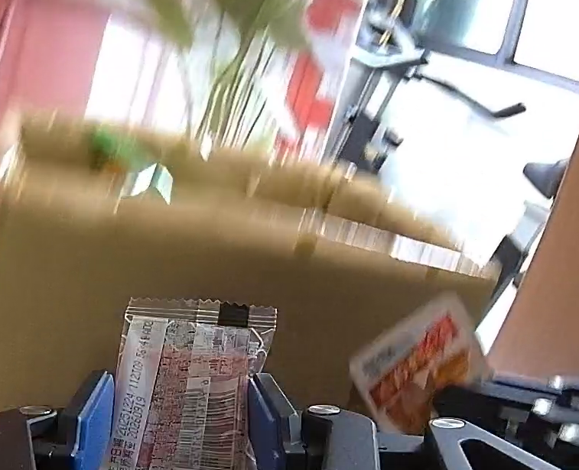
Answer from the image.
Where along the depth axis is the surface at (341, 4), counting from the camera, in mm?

Around 738 millimetres.

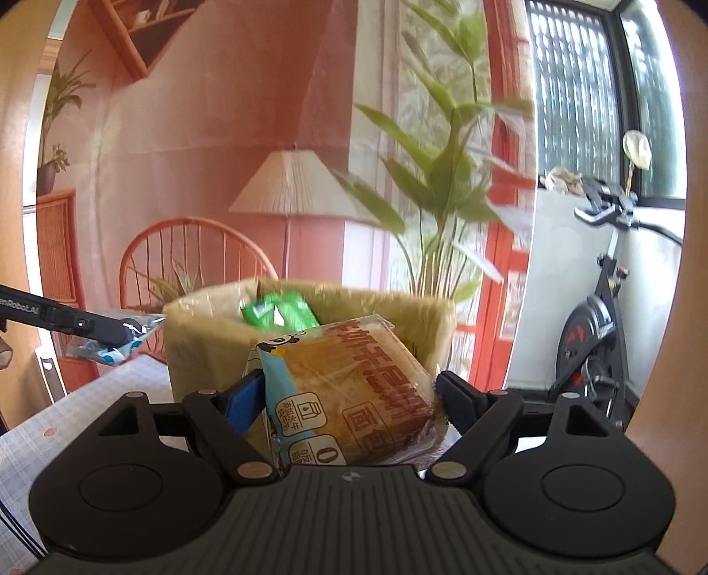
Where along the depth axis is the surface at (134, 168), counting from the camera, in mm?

Around 549 millimetres.

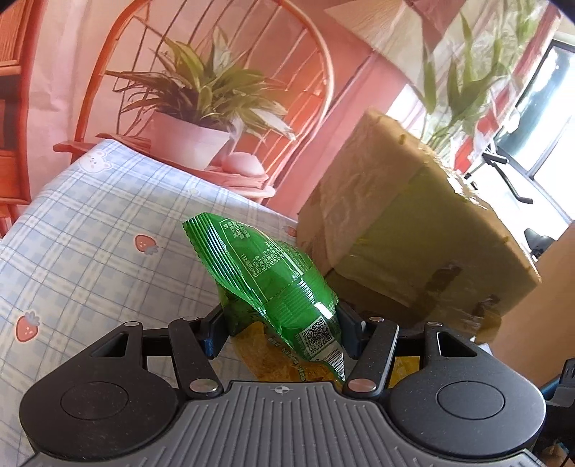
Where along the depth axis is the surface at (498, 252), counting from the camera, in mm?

Around 209 millimetres.

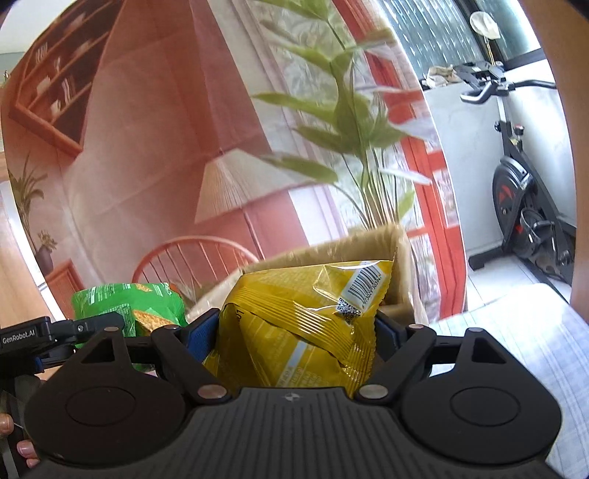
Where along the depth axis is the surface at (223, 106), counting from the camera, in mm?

Around 522 millimetres.

